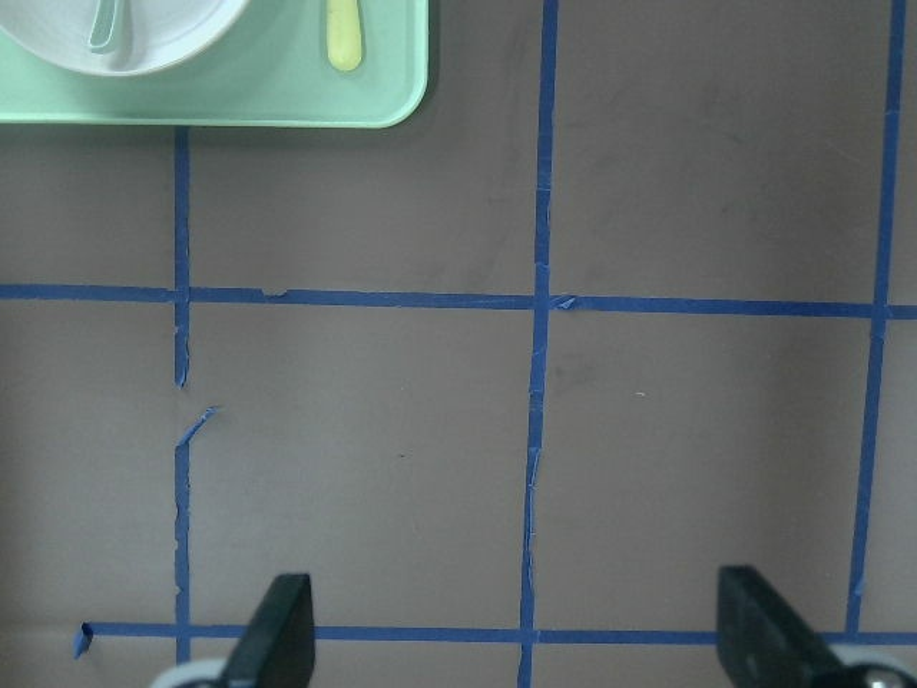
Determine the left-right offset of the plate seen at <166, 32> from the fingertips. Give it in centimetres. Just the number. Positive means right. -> -20.7
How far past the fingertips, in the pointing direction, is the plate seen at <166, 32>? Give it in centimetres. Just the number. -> 29.6
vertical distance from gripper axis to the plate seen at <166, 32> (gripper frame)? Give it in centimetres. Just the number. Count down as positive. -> -23.3
